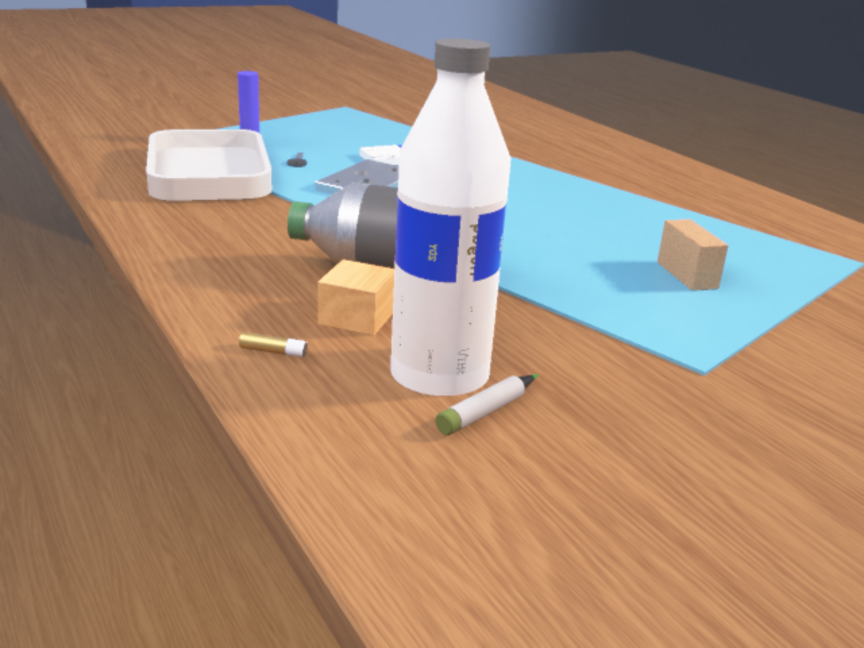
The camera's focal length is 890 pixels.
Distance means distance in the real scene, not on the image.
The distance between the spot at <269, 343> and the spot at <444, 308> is 12.9 cm.
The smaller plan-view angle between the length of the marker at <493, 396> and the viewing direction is 42 degrees.
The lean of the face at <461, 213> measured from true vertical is 0 degrees.
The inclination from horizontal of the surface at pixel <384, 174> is 1 degree.
